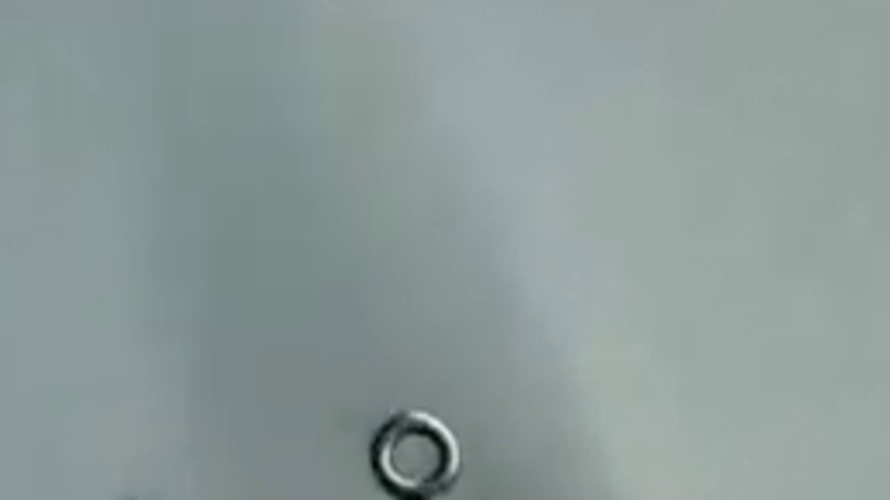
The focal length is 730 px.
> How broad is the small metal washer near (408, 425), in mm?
Maybe 19 mm.
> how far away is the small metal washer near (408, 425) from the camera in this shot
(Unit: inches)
Looks like 6.2 in.
